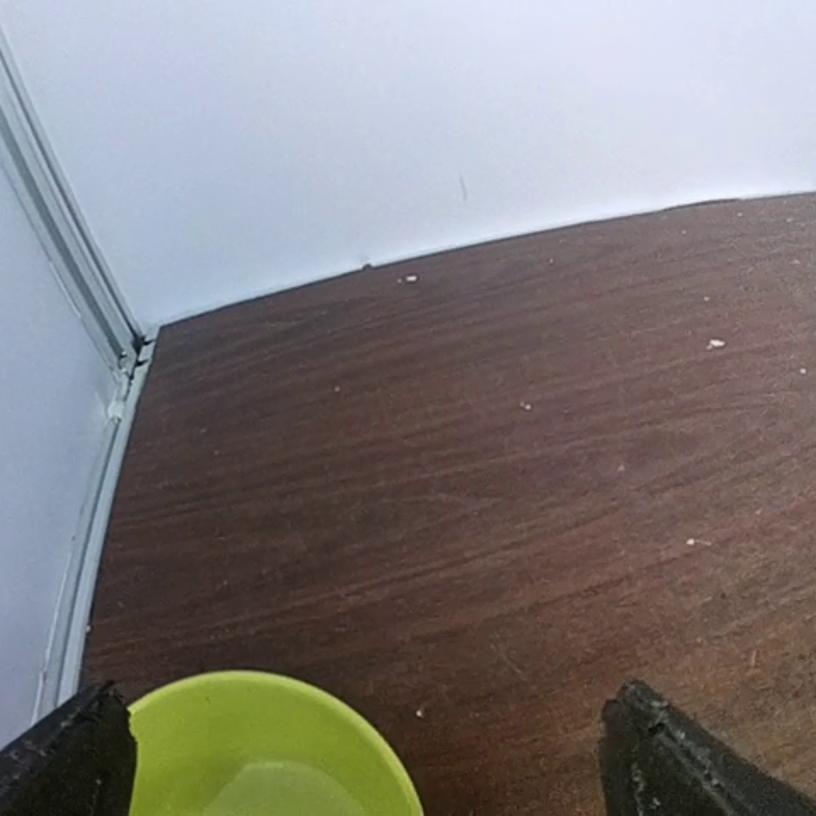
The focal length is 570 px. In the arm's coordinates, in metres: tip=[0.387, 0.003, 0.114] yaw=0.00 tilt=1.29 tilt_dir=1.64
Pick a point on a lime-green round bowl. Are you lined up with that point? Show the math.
Lime-green round bowl: pixel (235, 743)
Spot straight below the gripper: (411, 783)
Gap right in the image ≈ -0.061 m
Gap up in the image ≈ 0.020 m
Image right, in the arm's axes = (cos(yaw), sin(yaw)) = (cos(0.00), sin(0.00)) = (1.000, 0.000)
Image up, in the arm's axes = (-sin(yaw), cos(yaw)) = (0.000, 1.000)
Move = gap right × image right + gap up × image up = -0.061 × (1.000, 0.000) + 0.020 × (0.000, 1.000) = (-0.061, 0.020) m
New position = tip + move = (0.387, 0.003) + (-0.061, 0.020) = (0.326, 0.023) m
Length of the move = √((-0.061)² + 0.020²) = 0.064 m
Lined up (within 0.02 m)? 0.064 ≥ 0.02, so no
